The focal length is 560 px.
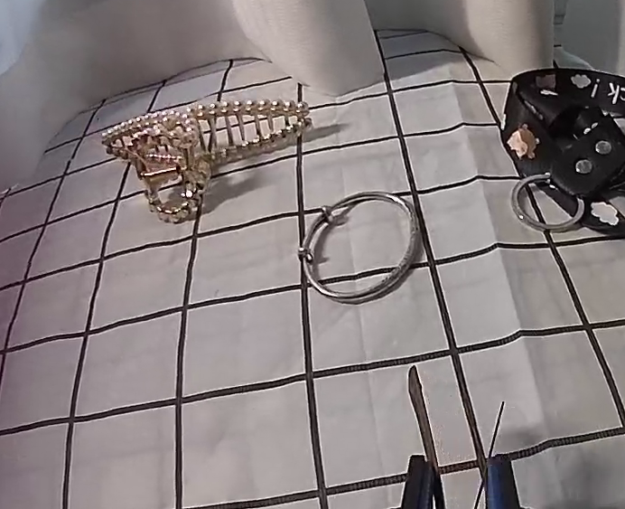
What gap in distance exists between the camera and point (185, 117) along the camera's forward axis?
24.6 cm

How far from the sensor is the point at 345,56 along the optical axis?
0.900 ft

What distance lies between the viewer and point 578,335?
0.166 metres

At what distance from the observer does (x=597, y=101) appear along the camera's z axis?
243 mm

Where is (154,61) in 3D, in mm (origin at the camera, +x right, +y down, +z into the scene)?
(-111, -129, 349)

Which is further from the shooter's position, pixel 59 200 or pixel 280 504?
pixel 59 200

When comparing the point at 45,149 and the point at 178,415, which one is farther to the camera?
the point at 45,149

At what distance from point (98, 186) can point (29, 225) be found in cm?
4.6

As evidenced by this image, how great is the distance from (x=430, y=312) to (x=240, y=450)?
0.078 meters

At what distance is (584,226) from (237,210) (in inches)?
5.71

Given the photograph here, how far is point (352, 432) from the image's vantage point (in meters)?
0.162

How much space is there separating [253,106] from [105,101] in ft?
0.539

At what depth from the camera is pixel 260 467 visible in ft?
0.527

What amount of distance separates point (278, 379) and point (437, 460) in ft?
0.193

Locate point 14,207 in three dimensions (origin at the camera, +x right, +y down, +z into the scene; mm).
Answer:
(-179, -33, 295)

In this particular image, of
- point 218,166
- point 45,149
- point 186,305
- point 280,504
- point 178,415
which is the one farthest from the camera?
point 45,149

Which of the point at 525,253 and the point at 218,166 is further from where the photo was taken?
the point at 218,166

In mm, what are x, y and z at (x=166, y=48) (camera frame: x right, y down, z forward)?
(-102, -136, 344)

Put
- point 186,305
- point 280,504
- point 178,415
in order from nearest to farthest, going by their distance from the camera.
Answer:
point 280,504
point 178,415
point 186,305

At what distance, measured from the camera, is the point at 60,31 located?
32.0 cm

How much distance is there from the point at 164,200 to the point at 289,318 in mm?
94

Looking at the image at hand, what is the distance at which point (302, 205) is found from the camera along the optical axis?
234 mm

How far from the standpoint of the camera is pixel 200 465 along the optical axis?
0.543 feet
